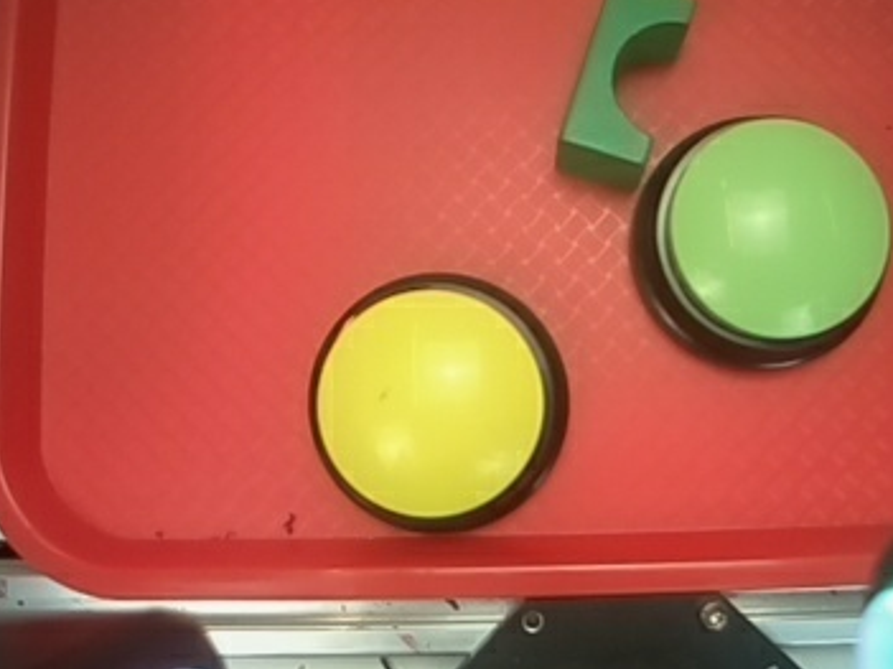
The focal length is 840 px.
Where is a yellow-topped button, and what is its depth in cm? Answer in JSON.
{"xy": [438, 400], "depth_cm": 25.7}
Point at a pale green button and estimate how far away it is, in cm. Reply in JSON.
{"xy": [769, 237], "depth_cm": 26.7}
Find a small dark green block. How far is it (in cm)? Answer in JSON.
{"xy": [596, 77], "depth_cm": 27.2}
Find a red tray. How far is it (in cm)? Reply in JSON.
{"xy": [245, 72], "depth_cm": 30.3}
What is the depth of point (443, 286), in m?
0.269
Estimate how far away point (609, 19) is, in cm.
27.1
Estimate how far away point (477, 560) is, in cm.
27.8
